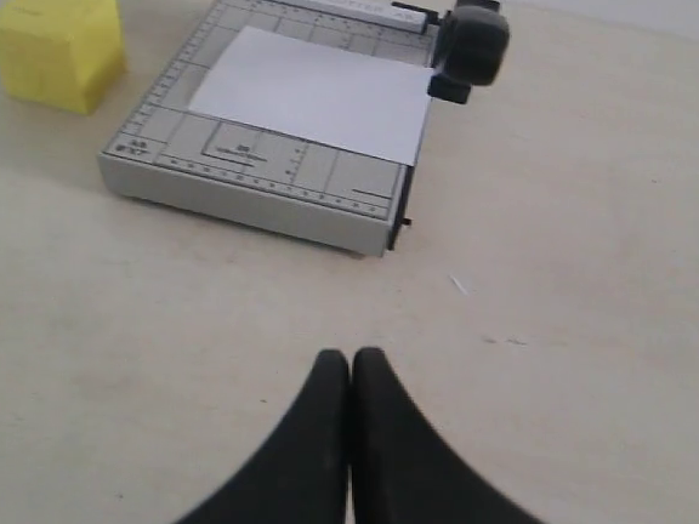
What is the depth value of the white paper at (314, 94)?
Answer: 40.3 centimetres
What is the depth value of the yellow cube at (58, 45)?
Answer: 38.4 centimetres
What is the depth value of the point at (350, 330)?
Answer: 33.8 centimetres
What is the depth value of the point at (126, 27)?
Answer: 49.4 centimetres
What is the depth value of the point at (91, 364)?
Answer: 30.9 centimetres
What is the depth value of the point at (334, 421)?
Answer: 8.9 centimetres
